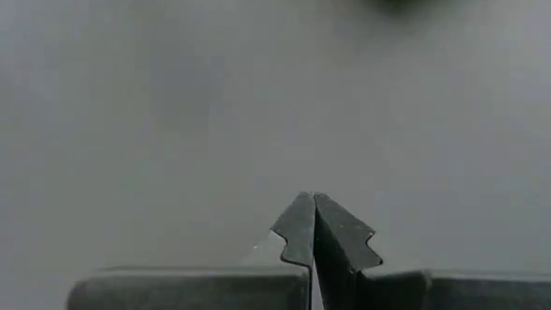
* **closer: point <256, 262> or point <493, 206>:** point <256, 262>
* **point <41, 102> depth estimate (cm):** 27.0
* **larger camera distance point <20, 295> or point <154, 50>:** point <154, 50>
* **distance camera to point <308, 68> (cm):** 27.0
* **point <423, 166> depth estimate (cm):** 23.2
